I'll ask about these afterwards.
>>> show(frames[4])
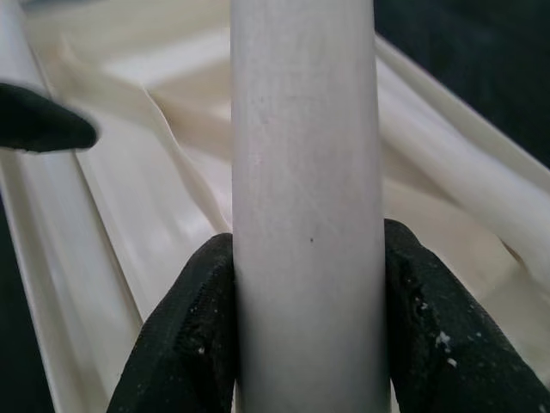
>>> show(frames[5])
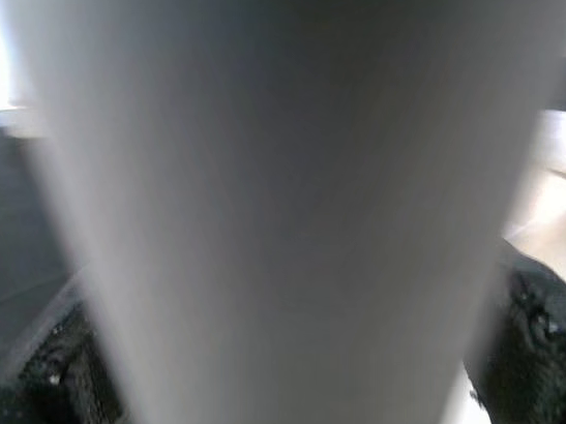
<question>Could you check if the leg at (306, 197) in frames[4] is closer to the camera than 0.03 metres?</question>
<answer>Nope</answer>
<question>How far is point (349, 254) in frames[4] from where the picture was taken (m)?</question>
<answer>Close to 0.068 metres.</answer>
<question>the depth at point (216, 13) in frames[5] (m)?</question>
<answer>0.036 metres.</answer>
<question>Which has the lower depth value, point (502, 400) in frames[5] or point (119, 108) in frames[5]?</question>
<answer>Point (119, 108) in frames[5] is closest.</answer>
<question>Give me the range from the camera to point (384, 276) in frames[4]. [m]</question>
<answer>The depth is 0.073 metres.</answer>
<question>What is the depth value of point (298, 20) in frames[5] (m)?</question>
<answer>Around 0.036 metres.</answer>
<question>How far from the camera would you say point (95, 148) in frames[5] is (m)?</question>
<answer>The depth is 0.044 metres.</answer>
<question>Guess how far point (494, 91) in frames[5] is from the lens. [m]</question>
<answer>It's 0.040 metres away.</answer>
